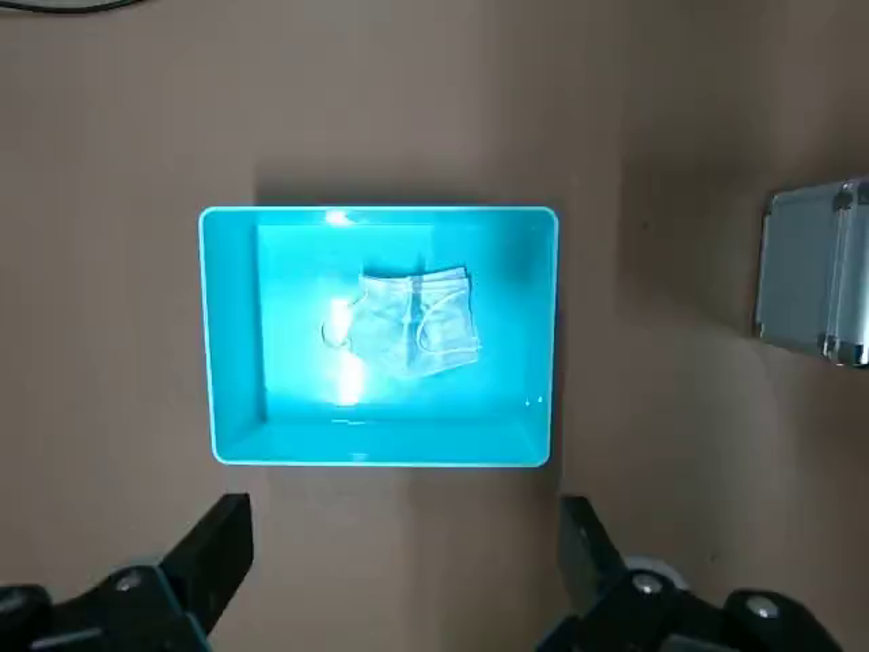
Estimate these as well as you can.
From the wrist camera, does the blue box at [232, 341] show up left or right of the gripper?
left

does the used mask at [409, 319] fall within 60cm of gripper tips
yes

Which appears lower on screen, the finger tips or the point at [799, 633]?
the point at [799, 633]

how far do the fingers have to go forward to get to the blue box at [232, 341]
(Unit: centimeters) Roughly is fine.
37

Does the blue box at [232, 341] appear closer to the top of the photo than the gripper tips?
yes

